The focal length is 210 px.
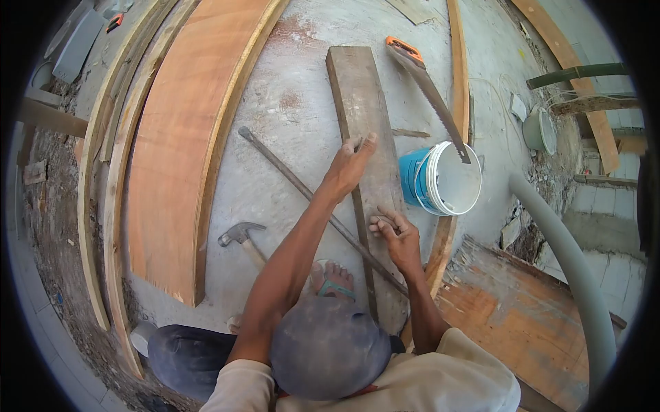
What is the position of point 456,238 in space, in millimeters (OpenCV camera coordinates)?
(472, 128, 692)

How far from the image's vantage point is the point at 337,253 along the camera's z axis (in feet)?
1.88

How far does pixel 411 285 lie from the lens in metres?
0.39

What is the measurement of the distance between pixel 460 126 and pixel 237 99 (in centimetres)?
66.1

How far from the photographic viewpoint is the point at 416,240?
15.74 inches

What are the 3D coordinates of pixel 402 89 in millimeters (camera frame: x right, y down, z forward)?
(228, -368, 580)

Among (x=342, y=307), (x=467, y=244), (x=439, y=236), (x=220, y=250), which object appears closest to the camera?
(x=342, y=307)

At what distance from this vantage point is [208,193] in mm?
456

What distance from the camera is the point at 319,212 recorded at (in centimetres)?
32.7

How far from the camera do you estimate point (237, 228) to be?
1.615ft

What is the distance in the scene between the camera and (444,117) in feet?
1.42

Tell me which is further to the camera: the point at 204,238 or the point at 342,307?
the point at 204,238

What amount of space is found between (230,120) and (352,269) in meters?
0.52

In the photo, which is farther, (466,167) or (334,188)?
(466,167)

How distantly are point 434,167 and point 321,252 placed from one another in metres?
0.36

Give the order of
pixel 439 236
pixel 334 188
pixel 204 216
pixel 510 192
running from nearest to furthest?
1. pixel 334 188
2. pixel 204 216
3. pixel 439 236
4. pixel 510 192

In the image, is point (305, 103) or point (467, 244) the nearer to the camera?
point (305, 103)

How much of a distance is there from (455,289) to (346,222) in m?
0.45

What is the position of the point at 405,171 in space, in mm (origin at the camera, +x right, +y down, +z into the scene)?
(191, -85, 521)

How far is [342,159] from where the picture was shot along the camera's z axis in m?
0.36

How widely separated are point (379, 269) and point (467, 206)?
27.9cm

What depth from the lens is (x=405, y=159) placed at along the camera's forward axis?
52.3cm

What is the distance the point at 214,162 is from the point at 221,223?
0.536 feet
